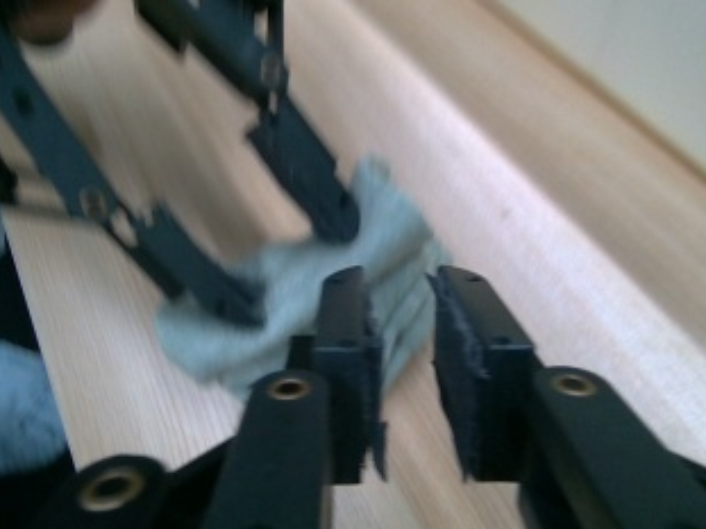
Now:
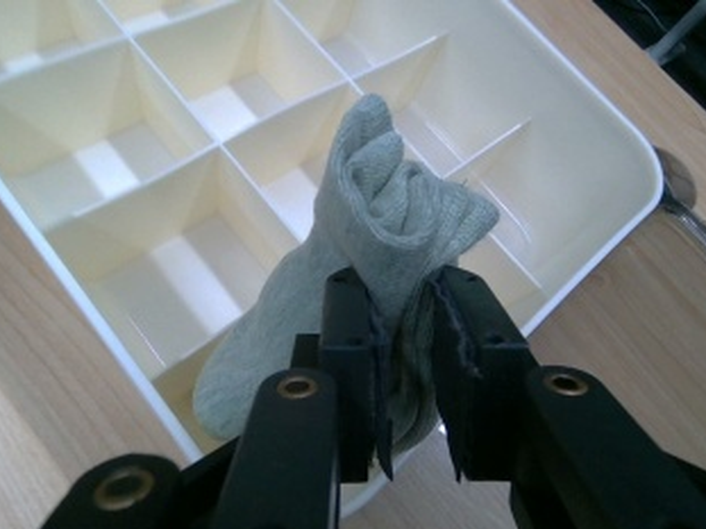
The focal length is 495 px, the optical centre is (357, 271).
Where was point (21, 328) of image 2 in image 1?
[531, 128]
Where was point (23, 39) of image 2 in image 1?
out of view
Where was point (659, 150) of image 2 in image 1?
out of view
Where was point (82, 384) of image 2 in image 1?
[605, 176]
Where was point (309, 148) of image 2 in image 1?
out of view
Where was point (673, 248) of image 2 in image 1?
out of view
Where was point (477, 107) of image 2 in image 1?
out of view
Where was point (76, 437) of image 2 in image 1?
[612, 223]
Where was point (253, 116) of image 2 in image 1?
out of view
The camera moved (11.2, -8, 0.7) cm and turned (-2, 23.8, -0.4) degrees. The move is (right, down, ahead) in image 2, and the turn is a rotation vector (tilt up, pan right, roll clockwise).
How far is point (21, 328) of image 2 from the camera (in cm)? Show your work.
Match in image 1: (531, 128)
Lens distortion: small
With the camera's turn undone = (531, 128) rotated by (2, -23.8, 0.4) degrees = (320, 118)
Disparity in x = 320 − 21 = 299 px
Pixels from centre = 320 − 357 = -37 px
Depth = (focal length × move right − pixels from centre × move ahead) / disparity = (495 × 11.2 − (-37) × 0.7) / 299 = (5544 − (-25.9)) / 299 = 5569.9 / 299 = 18.6 cm
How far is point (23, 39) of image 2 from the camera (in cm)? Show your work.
Match in image 1: out of view, so can't triangulate
Estimated depth ≈ 21.7 cm
